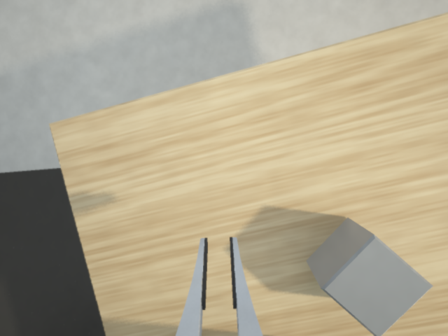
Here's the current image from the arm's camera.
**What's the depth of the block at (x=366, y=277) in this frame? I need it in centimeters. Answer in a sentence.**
In camera coordinates, the block at (x=366, y=277) has a depth of 16.8 cm.

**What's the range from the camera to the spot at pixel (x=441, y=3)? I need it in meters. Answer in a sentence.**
The camera is separated from the spot at pixel (x=441, y=3) by 0.820 m.

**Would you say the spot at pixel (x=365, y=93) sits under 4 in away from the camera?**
No.

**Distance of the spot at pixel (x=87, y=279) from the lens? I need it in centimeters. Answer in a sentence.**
The distance between the lens and the spot at pixel (x=87, y=279) is 67.1 cm.

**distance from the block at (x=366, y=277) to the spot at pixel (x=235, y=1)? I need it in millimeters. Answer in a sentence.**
The vector from the block at (x=366, y=277) to the spot at pixel (x=235, y=1) has a length of 924 mm.

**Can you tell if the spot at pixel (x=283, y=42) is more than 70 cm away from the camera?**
Yes.

